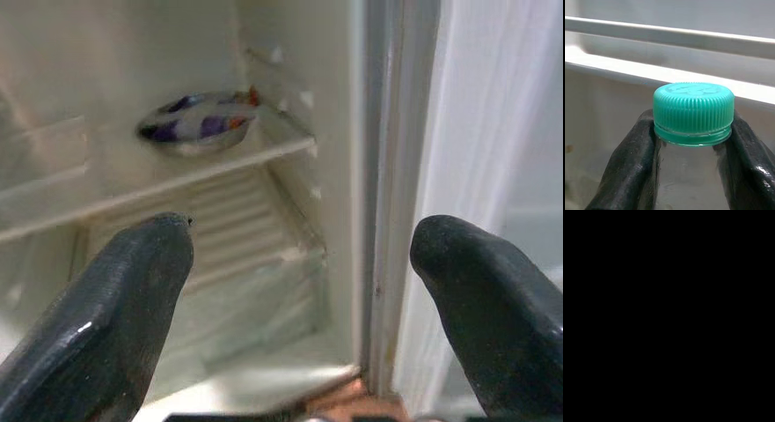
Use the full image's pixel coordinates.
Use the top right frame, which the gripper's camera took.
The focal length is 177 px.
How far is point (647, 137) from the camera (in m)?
0.067
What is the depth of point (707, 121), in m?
0.061
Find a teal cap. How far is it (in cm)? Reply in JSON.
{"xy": [693, 111], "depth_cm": 6.0}
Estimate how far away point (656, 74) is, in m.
0.194
